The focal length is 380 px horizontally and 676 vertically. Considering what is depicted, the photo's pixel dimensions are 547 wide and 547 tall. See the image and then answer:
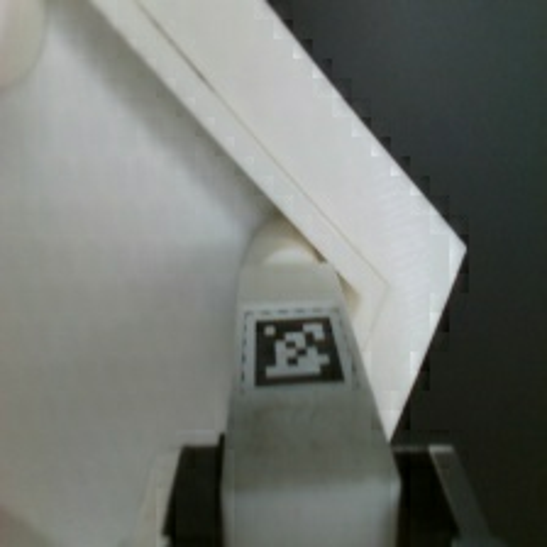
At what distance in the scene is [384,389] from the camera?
138 millimetres

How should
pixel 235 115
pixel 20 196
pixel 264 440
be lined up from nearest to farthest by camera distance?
pixel 264 440 < pixel 235 115 < pixel 20 196

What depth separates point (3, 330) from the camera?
148 mm

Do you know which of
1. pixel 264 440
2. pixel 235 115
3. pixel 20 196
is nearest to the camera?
pixel 264 440

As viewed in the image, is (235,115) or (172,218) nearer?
(235,115)

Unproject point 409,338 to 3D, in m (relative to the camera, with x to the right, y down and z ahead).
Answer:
(0.046, 0.014, 0.136)

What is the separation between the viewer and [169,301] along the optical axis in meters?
0.153

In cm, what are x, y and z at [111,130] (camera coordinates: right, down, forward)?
(-6.0, -2.8, 14.1)

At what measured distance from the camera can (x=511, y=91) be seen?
155mm

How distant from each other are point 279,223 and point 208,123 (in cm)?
3.7

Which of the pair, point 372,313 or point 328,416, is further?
point 372,313

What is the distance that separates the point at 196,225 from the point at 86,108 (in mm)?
45

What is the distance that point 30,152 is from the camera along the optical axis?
0.139 m

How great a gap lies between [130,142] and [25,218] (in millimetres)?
42

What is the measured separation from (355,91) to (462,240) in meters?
0.059

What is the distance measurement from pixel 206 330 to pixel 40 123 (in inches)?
2.87

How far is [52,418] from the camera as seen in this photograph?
0.156m

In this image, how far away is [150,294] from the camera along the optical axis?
0.152 m

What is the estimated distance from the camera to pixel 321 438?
0.232 feet

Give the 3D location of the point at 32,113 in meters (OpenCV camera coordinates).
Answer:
(-0.087, -0.031, 0.137)

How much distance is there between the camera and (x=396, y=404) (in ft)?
0.457

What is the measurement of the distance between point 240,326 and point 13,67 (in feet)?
0.327

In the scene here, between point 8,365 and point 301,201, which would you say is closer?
point 301,201
